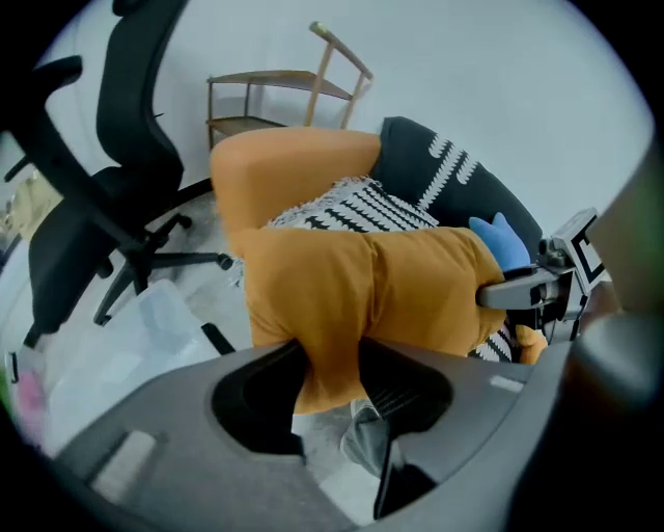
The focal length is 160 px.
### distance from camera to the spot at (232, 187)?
174 mm

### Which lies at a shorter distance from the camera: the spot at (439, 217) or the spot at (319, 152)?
the spot at (319, 152)

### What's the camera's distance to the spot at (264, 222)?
239 mm

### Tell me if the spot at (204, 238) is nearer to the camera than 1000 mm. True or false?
true

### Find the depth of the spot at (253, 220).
220 mm

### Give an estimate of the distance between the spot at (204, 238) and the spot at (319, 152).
706 mm

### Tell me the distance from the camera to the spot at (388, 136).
448 mm

